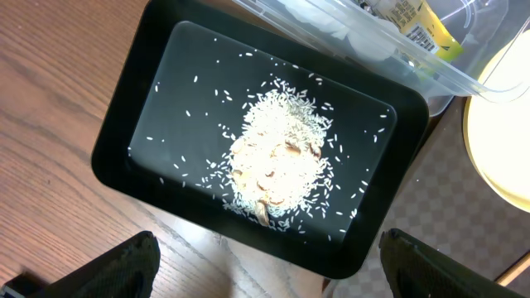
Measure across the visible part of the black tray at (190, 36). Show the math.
Real span ≈ 27.5 cm
Opposite edges: (119, 81), (394, 193)
Span in the image = √((394 − 119)² + (193 − 81)²) = 297 px
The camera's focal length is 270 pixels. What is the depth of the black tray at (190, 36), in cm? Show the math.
Depth = focal length × real span ÷ span in the image = 270 × 27.5 ÷ 297 = 25.0 cm
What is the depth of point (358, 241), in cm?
26.6
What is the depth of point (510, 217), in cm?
27.9
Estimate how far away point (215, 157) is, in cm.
28.2
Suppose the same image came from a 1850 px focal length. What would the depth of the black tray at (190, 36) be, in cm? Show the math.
Depth = focal length × real span ÷ span in the image = 1850 × 27.5 ÷ 297 = 171.3 cm
